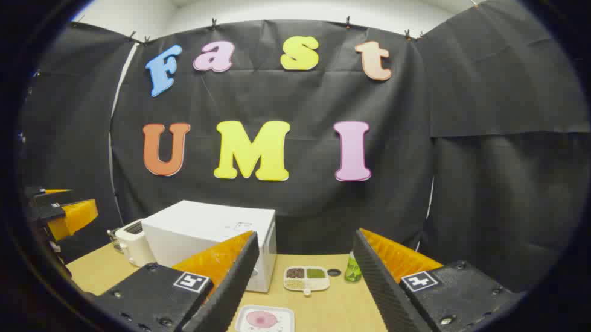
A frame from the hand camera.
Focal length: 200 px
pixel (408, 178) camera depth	882 millimeters
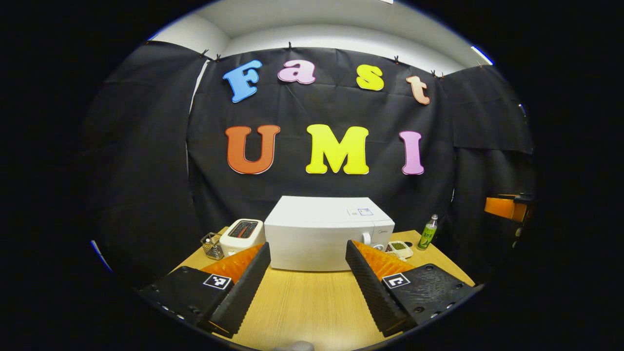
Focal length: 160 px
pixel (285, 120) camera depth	743 millimeters
